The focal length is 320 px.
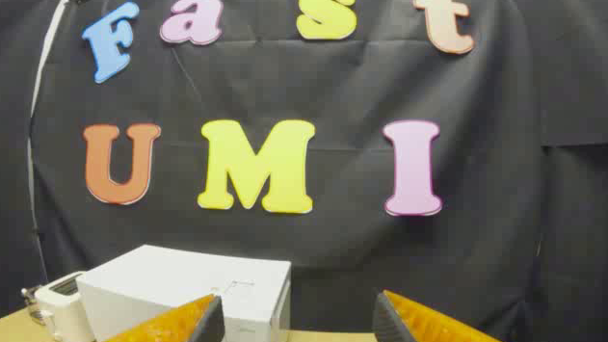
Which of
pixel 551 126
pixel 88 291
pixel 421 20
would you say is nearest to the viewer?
pixel 88 291

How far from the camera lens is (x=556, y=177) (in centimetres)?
72.2

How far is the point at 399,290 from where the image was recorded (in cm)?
85.6

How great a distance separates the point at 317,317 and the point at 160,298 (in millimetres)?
577

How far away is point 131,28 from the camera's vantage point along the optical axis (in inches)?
37.20

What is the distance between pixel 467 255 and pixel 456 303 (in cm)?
18.8

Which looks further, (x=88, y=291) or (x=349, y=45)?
(x=349, y=45)

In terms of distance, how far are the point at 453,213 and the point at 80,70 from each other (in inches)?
57.82

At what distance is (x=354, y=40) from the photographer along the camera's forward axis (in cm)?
90.5

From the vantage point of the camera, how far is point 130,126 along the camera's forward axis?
95.0 cm

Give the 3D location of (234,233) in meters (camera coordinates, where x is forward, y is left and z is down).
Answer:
(0.928, 0.214, 0.220)

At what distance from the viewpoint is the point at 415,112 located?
870 millimetres

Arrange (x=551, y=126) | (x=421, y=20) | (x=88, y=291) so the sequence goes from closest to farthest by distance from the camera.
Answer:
(x=88, y=291) < (x=551, y=126) < (x=421, y=20)

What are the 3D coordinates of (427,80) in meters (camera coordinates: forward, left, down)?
(0.871, -0.383, -0.318)

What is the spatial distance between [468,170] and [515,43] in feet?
1.874

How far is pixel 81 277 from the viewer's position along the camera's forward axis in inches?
19.48

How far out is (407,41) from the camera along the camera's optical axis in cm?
87.5

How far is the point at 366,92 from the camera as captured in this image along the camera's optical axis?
89.7cm

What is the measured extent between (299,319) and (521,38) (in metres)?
1.363

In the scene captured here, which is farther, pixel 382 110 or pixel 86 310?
pixel 382 110

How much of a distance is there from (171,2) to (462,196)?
49.98 inches

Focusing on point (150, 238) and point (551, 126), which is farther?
point (150, 238)

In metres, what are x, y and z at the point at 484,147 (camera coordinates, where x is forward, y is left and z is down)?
(0.827, -0.548, -0.083)
